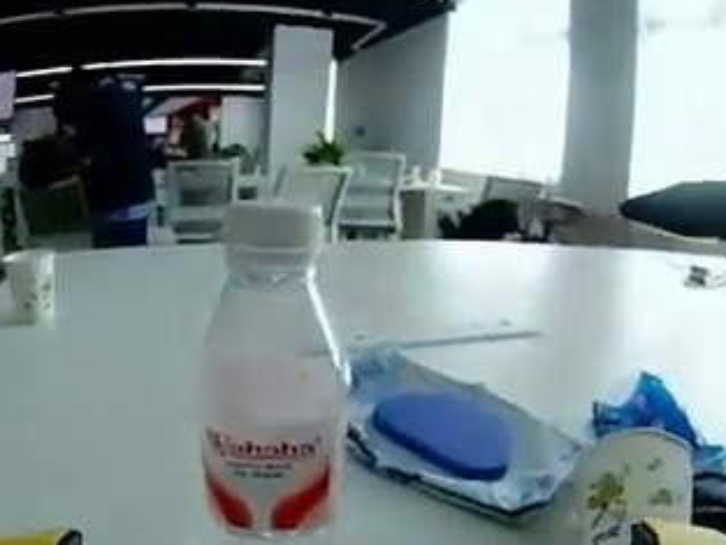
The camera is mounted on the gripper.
Q1. what is distance between the plain paper cup at (x=31, y=284) and the crumpled blue wrapper at (x=650, y=409)
1: 0.662m
2: 0.433m
A1. 1: 0.662m

Q2. The small patterned paper cup at (x=632, y=502) is how far from the camera?
1: 0.187m
2: 0.028m
3: 0.100m
4: 0.053m
A2. 1: 0.187m

Q3. Which of the two, the white table at (x=17, y=451) or the crumpled blue wrapper at (x=650, y=409), is further from the camera?
1: the white table
2: the crumpled blue wrapper
A3. 2: the crumpled blue wrapper

Q4. Distance of the plain paper cup at (x=31, y=284) from the lens?
1: 0.260m
2: 0.495m
A4. 2: 0.495m

Q5. Please tell me the depth of the spot at pixel (x=374, y=221) as seen from the camera.
1: 4.930m
2: 3.451m
A5. 2: 3.451m

